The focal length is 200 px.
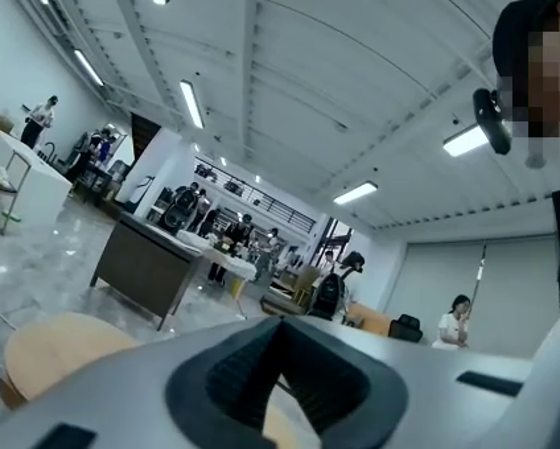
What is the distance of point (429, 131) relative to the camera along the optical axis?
5.233ft

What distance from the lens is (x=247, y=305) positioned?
10.703 feet

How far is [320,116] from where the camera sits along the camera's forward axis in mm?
2218

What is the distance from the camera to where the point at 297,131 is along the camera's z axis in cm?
268.8

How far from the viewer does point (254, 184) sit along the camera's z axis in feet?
13.721

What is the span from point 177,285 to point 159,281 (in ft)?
0.512

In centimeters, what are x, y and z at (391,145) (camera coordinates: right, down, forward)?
(123.0, -86.4, 193.6)

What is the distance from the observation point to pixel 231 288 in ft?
11.176

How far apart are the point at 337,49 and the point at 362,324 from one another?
3895 millimetres

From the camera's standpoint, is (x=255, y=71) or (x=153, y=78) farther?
(x=153, y=78)

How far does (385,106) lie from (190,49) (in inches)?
94.26

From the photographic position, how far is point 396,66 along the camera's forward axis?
3.958 feet

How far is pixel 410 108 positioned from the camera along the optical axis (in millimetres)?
1515

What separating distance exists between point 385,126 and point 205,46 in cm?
225.7

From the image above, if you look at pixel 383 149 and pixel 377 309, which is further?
pixel 377 309

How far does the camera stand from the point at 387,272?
145.25 inches

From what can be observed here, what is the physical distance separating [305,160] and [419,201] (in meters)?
1.990

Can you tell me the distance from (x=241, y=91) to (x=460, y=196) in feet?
10.267

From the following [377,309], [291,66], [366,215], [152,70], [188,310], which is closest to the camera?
[291,66]

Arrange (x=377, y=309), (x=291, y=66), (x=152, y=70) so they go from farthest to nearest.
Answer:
(x=377, y=309), (x=152, y=70), (x=291, y=66)

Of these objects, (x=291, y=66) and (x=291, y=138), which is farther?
(x=291, y=138)

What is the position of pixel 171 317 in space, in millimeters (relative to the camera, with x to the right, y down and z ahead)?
(-1050, 906, 1670)

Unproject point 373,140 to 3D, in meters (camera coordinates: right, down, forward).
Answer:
(1.130, -1.015, 2.173)
